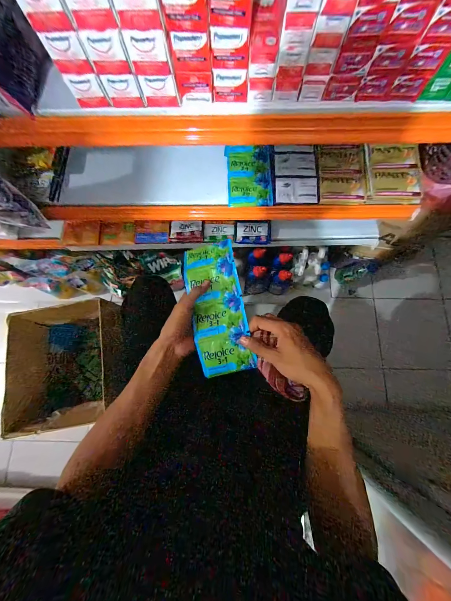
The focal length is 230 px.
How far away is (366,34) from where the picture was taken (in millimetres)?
244

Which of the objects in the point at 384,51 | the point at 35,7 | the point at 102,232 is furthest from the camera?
the point at 102,232

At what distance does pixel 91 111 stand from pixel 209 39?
0.18 meters

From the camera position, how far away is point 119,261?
32.28 inches

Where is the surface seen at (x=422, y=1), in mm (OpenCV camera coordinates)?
(186, -282, 221)

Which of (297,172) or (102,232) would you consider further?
(102,232)

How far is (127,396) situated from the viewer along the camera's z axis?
366 mm

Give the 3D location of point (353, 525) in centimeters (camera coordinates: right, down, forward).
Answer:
(16.4, 28.8, 30.0)

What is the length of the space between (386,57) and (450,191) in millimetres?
475

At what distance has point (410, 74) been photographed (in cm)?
27.6

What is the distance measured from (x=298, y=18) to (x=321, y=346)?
56.4cm

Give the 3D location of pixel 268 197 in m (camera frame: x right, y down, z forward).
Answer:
(0.090, -0.217, 0.494)

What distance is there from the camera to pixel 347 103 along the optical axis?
1.016 feet

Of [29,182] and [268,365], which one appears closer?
[268,365]

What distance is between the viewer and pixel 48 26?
0.24 meters

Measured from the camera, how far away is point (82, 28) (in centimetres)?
23.7

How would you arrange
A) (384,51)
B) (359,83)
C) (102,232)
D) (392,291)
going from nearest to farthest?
1. (384,51)
2. (359,83)
3. (102,232)
4. (392,291)

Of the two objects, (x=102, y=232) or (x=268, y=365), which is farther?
(x=102, y=232)

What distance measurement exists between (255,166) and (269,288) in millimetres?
428

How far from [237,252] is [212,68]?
0.54 metres

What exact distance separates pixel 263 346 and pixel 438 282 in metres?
0.65

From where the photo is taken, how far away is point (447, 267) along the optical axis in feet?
2.11

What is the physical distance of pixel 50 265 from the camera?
90.5cm
